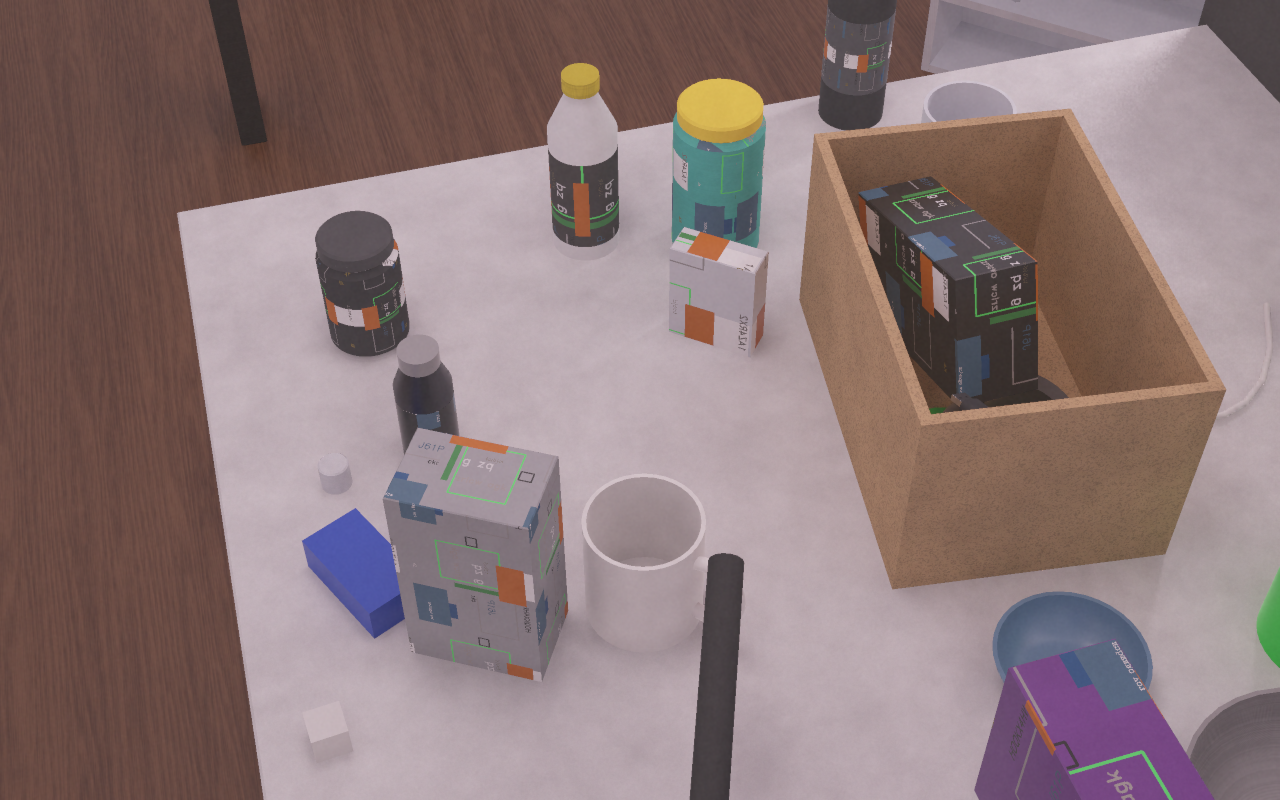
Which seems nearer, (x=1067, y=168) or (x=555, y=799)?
(x=555, y=799)

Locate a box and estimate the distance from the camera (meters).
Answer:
[954,289], 1.078 meters

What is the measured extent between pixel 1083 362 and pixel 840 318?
0.201m

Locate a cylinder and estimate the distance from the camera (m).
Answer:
[334, 473], 1.186 m

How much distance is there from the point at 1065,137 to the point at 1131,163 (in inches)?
10.18

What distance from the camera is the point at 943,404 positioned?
1.258 m

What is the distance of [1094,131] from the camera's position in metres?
1.496

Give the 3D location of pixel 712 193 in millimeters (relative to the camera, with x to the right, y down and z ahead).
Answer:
(58, -166, 1306)

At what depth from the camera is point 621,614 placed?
107.8cm

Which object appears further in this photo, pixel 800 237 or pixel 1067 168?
pixel 800 237

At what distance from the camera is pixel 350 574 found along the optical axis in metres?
1.115

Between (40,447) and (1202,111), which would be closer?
(1202,111)

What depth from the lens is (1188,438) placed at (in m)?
1.067

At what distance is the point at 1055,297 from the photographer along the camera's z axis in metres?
1.294

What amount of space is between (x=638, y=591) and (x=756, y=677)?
10.6cm

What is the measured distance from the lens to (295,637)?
111.5 centimetres

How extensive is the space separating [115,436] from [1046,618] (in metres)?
1.754

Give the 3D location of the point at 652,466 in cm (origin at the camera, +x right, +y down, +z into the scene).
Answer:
(0.9, 5.0, 122.0)

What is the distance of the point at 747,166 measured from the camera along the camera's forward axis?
50.95 inches
